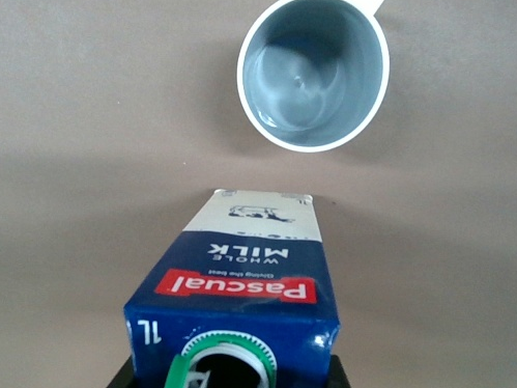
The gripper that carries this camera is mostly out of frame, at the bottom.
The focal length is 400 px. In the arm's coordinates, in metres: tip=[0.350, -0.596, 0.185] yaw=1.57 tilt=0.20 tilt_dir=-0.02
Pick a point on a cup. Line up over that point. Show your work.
Cup: pixel (313, 67)
Going straight down, the gripper lands at: (235, 385)
Error right in the picture ≈ 0.052 m
Error up in the picture ≈ 0.138 m
Picture right, in the arm's axes = (cos(yaw), sin(yaw)) = (cos(1.57), sin(1.57)) = (0.001, 1.000)
Picture up, in the arm's axes = (-sin(yaw), cos(yaw)) = (-1.000, 0.001)
Move = error right × picture right + error up × picture up = 0.052 × (0.001, 1.000) + 0.138 × (-1.000, 0.001) = (-0.138, 0.052) m
New position = tip + move = (0.350, -0.596) + (-0.138, 0.052) = (0.212, -0.544) m
Length of the move = √((-0.138)² + 0.052²) = 0.147 m
Lined up before moving (within 0.02 m)? 0.147 ≥ 0.02, so no
